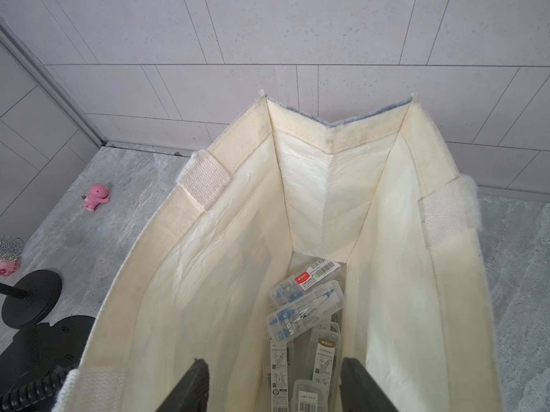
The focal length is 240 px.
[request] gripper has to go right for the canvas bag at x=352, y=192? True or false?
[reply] True.
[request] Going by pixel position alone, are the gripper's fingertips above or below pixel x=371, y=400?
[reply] Above.
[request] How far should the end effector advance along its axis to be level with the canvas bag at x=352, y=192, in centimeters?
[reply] 20.0 cm.
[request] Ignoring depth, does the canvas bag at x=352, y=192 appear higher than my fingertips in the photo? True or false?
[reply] True.
